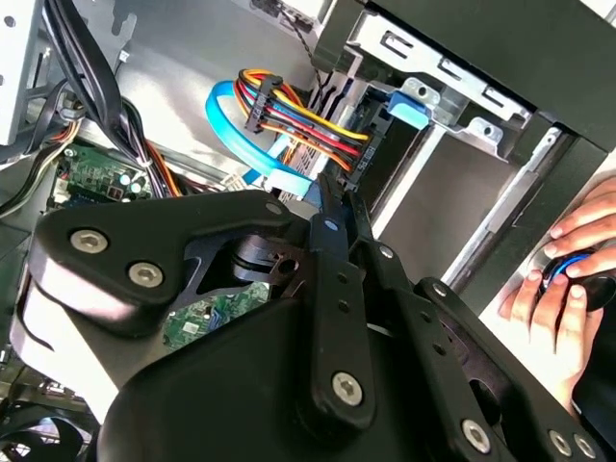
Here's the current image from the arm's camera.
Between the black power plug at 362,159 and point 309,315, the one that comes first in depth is point 309,315.
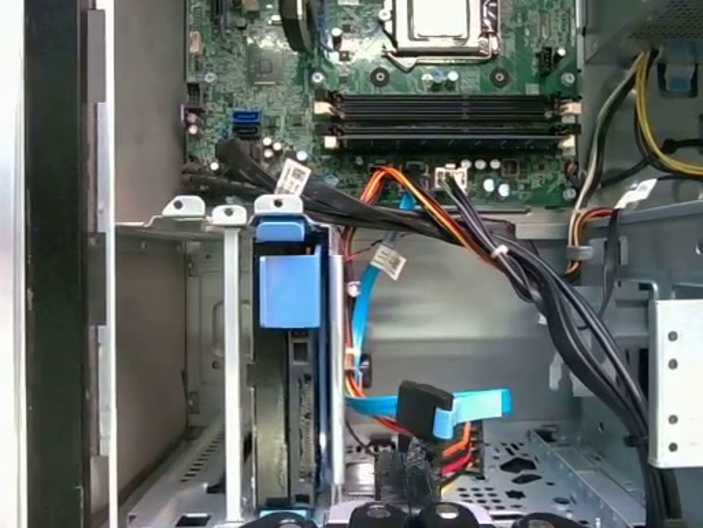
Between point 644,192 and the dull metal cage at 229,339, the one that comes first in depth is the dull metal cage at 229,339.
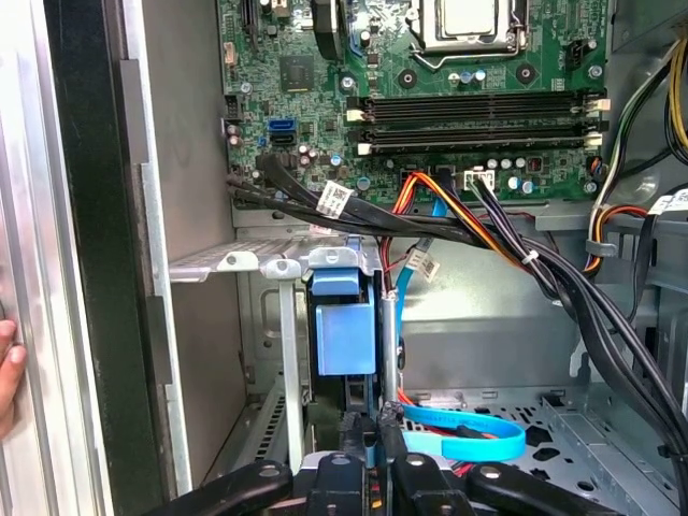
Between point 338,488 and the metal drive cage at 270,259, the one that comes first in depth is point 338,488.
